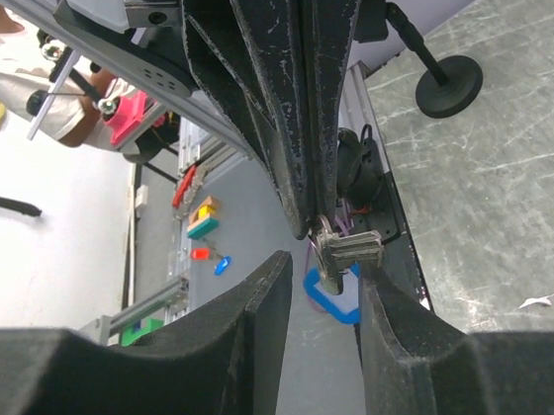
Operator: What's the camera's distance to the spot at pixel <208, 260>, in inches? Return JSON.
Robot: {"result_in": 36.6}
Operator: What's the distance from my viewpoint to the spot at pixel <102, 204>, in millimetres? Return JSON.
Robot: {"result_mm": 2984}
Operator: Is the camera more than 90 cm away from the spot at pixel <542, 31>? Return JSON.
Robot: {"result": false}
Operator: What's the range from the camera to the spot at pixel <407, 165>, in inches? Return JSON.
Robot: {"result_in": 25.8}
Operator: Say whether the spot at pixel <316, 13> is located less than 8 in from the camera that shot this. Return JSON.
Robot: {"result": true}
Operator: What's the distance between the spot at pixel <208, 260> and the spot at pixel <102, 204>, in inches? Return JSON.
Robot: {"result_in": 89.8}
